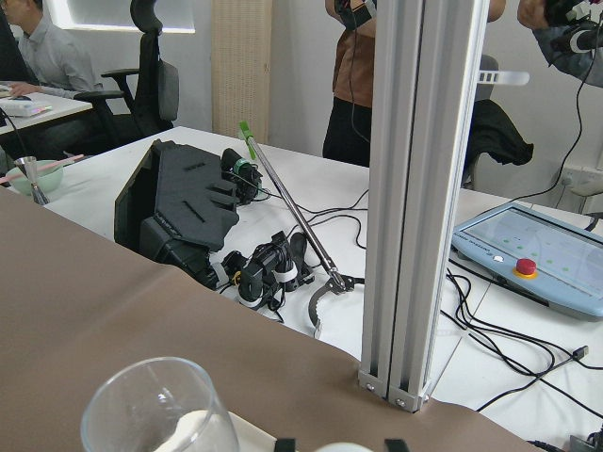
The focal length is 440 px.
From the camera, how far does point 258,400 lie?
17.50 inches

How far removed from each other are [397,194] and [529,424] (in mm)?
382

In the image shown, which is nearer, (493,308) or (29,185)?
(493,308)

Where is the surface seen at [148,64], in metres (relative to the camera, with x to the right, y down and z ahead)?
(-0.827, -0.859, 2.334)

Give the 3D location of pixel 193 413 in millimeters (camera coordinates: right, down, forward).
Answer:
(-56, 98, 224)

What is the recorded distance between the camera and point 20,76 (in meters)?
1.657

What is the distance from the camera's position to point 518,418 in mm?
527

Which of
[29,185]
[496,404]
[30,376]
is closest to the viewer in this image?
[30,376]

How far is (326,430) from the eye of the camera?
0.411 metres

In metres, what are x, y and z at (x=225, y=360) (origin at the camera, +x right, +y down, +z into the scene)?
(-0.087, 0.153, 0.493)

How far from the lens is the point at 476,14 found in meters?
0.251

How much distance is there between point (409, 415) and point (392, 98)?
0.975ft

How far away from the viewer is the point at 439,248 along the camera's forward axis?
0.325m

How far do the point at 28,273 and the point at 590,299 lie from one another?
33.34 inches

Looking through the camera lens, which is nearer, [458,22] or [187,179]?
[458,22]

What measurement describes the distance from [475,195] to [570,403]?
0.585m

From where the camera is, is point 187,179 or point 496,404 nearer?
point 496,404

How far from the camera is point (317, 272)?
795mm

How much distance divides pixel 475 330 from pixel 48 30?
252.1cm

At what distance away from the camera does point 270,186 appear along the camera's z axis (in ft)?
3.647

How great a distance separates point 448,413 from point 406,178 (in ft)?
0.798

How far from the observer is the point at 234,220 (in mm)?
802

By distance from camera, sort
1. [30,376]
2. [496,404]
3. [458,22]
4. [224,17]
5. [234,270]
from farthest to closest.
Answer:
[224,17] → [234,270] → [496,404] → [30,376] → [458,22]
